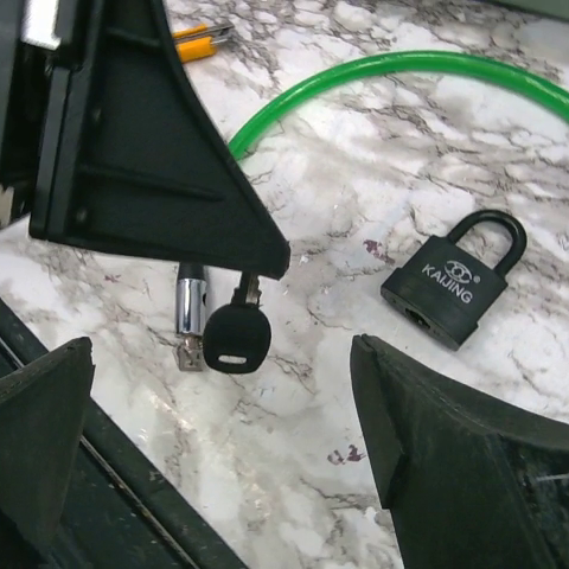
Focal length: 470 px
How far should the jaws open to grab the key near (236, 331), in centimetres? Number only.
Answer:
2.4
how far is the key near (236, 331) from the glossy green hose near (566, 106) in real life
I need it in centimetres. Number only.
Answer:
28.0
